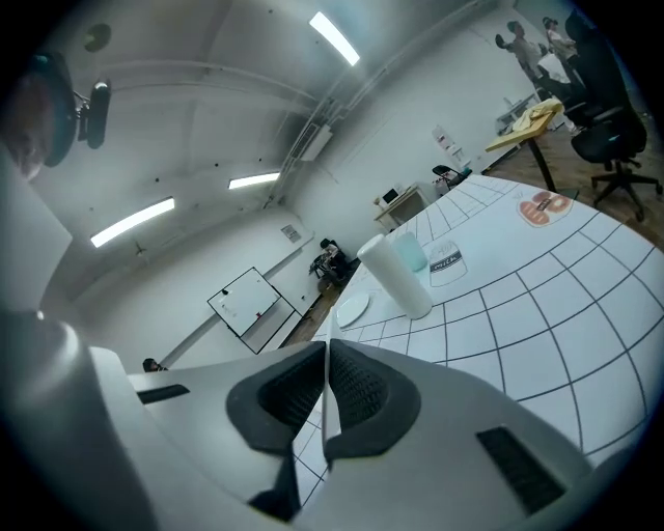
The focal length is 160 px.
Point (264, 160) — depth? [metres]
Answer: 3.08 metres
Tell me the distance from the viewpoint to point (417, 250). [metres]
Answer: 0.38 metres
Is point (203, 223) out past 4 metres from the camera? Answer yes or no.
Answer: no
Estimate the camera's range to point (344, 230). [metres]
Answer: 4.39 metres
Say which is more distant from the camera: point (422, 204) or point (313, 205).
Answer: point (313, 205)
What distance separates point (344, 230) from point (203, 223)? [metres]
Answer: 3.50 metres
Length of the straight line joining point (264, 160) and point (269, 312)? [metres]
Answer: 3.42 metres
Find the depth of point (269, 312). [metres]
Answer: 3.11 metres
